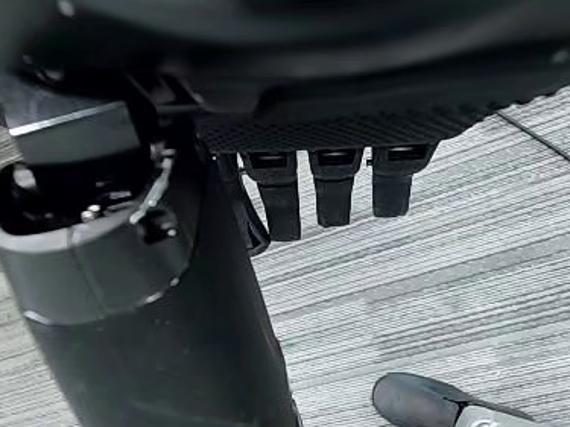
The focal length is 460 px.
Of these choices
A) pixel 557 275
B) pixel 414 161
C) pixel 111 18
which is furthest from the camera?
pixel 557 275

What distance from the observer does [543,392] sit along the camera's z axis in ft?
1.815

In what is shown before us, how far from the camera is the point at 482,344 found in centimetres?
59.0

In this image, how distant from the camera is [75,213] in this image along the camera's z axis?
62mm

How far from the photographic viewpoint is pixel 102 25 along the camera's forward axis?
46mm

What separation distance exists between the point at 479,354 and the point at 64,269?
62.6 cm

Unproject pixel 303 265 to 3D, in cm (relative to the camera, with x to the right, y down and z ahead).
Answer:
(2.8, 8.0, 69.9)

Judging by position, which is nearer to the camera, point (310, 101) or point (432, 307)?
point (310, 101)

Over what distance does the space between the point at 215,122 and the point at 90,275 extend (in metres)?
0.027

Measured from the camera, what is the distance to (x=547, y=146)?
2.086 feet

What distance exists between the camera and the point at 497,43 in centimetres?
5.2

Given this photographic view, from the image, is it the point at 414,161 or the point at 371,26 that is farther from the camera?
the point at 414,161

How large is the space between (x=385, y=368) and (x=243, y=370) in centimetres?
59.5

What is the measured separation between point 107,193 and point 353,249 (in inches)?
25.01

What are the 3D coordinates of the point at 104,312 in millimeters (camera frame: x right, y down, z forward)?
(-24, 13, 59)

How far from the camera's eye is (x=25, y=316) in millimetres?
62

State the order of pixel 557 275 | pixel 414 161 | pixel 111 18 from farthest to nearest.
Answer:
pixel 557 275, pixel 414 161, pixel 111 18

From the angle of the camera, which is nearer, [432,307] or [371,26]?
[371,26]

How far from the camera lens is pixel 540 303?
1.914ft

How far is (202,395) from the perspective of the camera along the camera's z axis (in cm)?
7.0

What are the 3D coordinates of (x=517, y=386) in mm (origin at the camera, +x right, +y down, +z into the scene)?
(292, 218, 564)

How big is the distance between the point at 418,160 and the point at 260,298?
58mm
